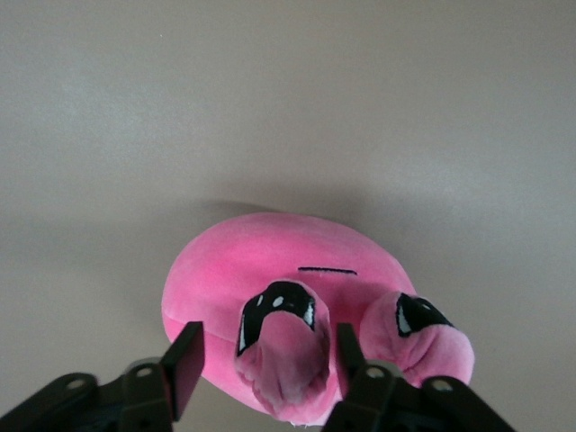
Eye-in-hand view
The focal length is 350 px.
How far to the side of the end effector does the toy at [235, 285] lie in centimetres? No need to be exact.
2 cm left.
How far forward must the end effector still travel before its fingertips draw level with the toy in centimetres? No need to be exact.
Around 4 cm.
